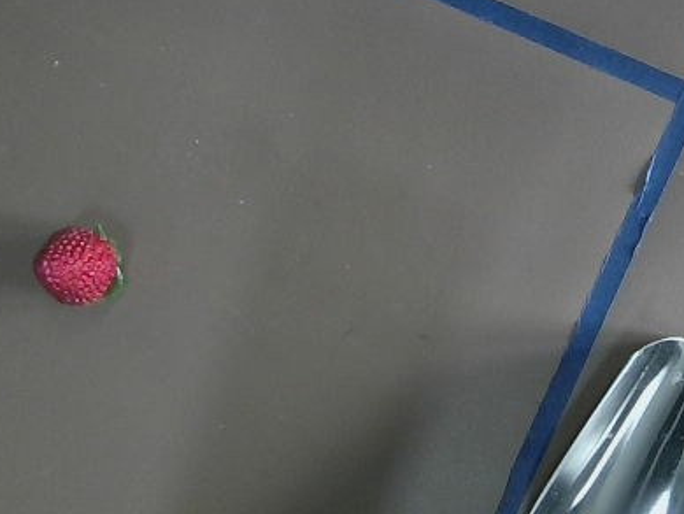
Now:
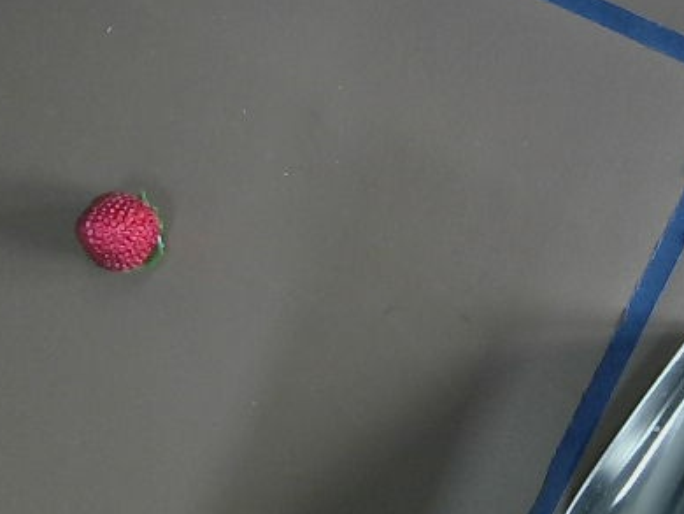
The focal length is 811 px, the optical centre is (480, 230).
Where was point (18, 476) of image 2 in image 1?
out of view
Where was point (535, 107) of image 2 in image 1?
[484, 129]
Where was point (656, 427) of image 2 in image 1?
[610, 433]
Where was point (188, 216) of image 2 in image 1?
[146, 246]
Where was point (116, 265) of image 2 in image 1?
[76, 300]
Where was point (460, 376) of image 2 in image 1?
[421, 392]
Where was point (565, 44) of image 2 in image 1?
[511, 66]
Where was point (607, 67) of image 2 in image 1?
[552, 87]
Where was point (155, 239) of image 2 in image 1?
[114, 272]
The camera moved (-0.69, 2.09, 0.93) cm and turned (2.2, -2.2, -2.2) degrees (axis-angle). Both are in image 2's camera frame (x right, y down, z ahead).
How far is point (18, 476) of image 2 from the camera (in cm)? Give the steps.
Match in image 1: out of view, so can't triangulate
Depth by eye ≈ 34.9 cm
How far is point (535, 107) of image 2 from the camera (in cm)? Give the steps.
Match in image 1: (484, 129)
Lens distortion: small
Without the rotation = (484, 129) rotated by (-2.2, 2.2, 2.2) degrees = (518, 161)
Parallax in y = 161 - 107 = 54 px
Pixels from centre = 161 - 230 = -69 px
Depth = (focal length × move down - pixels from centre × move ahead) / parallax = (811 × 2.09 - (-69) × 0.93) / 54 = (1694.99 - (-64.17)) / 54 = 1759.16 / 54 = 32.6 cm
